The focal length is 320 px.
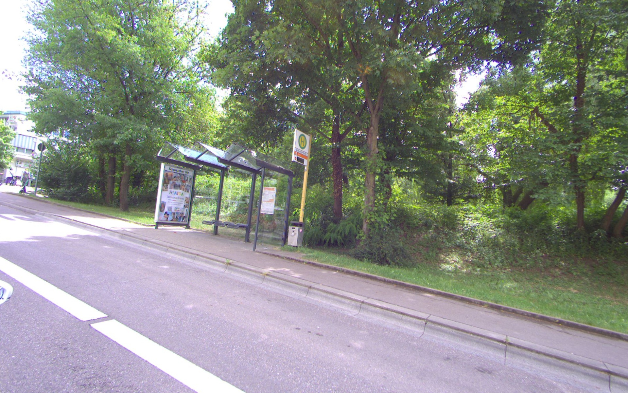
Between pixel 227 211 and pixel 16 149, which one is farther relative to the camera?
pixel 16 149

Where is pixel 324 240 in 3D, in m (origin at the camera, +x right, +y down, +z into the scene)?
(0.34, 1.28, 12.15)

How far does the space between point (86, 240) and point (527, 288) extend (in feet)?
36.4

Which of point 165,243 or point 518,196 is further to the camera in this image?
point 518,196

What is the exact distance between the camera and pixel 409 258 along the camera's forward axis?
401 inches

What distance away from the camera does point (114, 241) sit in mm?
8529

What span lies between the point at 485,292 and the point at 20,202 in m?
18.4

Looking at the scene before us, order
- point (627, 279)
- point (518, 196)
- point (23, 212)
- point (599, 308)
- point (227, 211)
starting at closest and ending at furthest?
point (599, 308) < point (627, 279) < point (23, 212) < point (227, 211) < point (518, 196)

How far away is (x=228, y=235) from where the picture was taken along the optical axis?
13136mm

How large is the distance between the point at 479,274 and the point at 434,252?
181cm

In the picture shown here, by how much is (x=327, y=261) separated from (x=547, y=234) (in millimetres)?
8698

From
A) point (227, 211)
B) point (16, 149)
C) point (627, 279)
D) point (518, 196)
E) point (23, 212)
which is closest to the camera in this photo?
point (627, 279)

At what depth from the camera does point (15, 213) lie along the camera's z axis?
11.4 meters

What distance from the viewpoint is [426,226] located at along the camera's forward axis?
13.4 m

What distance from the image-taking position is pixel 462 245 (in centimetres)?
1160

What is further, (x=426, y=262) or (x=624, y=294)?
(x=426, y=262)

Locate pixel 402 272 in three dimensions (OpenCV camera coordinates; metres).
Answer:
(2.19, 1.62, 8.08)

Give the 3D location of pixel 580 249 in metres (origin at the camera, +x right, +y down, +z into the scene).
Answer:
(8.63, 1.39, 10.50)

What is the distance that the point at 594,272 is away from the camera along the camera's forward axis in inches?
372

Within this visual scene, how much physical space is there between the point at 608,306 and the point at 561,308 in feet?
7.14

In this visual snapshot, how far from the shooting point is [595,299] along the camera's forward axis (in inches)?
307

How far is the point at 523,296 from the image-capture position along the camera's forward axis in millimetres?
7136

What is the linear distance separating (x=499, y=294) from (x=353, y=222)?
6.21 metres
